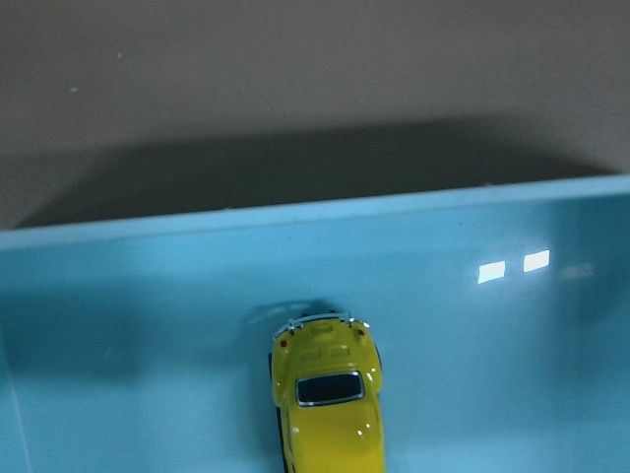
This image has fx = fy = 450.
Query: What's the z-distance of the point at 545,289 from the camera, in cm?
Result: 22.4
Query: How far back from the lens is the point at 15,47, in cm?
Result: 20.1
Query: In this picture, how far from the camera is the point at 370,62, in cm?
Result: 20.7
Query: Would the point at 38,262 be more than 50 centimeters from the camera in this shot? True or false?
Result: false
Query: Please tell me the depth of the point at 172,36 as seen from the camera. (in cm)
Result: 20.3
Query: In this photo, does the point at 623,404 lie less than 50 centimeters from the point the shot was taken from? True or false?
Result: true
